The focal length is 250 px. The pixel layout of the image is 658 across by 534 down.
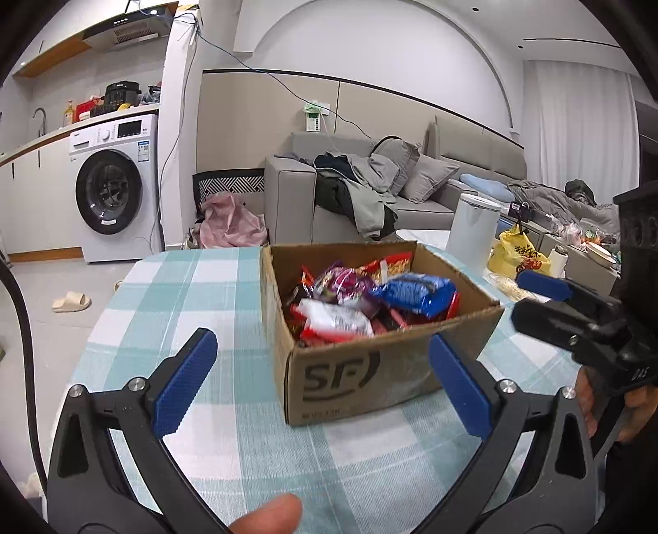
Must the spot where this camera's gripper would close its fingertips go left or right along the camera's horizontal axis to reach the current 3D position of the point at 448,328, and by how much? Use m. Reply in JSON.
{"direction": "right", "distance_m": 0.118}

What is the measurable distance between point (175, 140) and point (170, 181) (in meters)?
0.30

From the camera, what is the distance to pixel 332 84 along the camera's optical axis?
7.648 feet

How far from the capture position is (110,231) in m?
1.38

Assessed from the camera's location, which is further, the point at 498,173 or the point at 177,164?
the point at 498,173

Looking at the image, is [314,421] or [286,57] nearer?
[314,421]

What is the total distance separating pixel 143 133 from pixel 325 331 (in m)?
1.84

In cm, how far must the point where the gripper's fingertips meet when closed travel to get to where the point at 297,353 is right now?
5.6

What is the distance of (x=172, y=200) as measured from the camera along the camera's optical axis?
1614 mm

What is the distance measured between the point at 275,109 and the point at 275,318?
2.69m

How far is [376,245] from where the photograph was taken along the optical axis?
380mm

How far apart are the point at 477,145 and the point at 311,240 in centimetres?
282.2

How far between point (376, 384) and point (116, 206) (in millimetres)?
2020

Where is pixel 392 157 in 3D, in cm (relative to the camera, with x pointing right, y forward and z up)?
(65.8, 216.7, 93.4)

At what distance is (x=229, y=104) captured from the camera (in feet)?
7.05

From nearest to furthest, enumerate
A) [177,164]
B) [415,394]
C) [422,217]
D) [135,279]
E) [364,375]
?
[364,375] → [415,394] → [135,279] → [177,164] → [422,217]

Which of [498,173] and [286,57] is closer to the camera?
[286,57]

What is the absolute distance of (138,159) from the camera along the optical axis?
1313 mm

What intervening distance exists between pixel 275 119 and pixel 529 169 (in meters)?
4.06

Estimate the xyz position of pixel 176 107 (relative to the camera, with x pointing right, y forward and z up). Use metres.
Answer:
(-1.026, 1.328, 1.055)

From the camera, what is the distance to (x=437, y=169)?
208.4 cm

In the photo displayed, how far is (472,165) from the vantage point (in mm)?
2828

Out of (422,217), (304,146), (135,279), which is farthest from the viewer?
(304,146)

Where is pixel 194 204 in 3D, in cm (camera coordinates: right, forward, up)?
(-126.0, 223.5, 51.9)

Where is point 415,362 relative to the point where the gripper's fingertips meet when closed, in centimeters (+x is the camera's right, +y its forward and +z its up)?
(9.1, 8.7, -6.7)

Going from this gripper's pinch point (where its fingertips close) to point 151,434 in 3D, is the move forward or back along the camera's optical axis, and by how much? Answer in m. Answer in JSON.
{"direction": "back", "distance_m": 0.084}

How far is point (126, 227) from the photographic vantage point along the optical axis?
147.0cm
